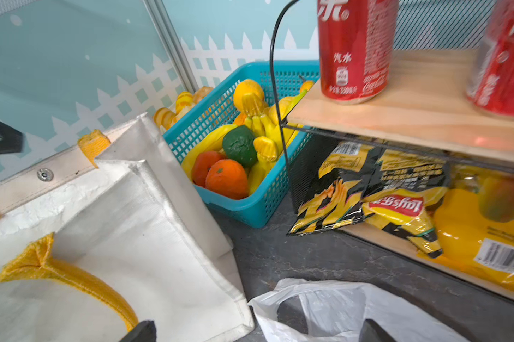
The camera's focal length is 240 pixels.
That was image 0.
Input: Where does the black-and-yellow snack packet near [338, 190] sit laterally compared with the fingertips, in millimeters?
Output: 103 mm right to line up with the black-and-yellow snack packet near [338, 190].
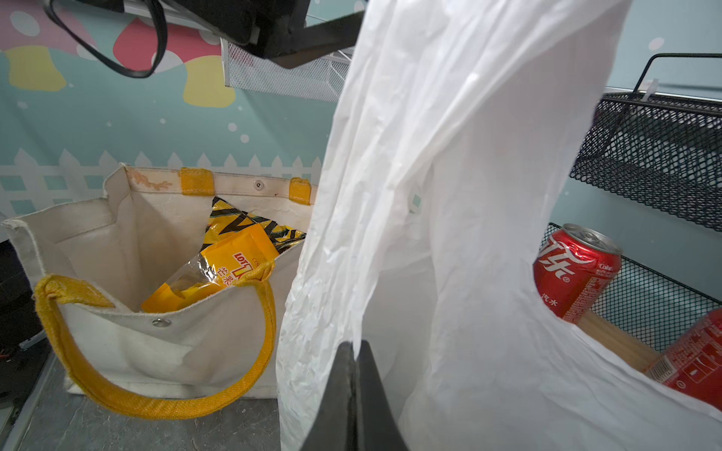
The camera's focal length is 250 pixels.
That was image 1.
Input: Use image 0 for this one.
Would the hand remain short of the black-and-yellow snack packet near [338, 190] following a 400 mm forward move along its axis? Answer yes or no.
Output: No.
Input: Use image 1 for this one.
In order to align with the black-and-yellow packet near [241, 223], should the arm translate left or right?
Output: Pretty sure it's left.
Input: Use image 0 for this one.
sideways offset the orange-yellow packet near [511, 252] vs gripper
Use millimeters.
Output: About 222 mm right, I think.
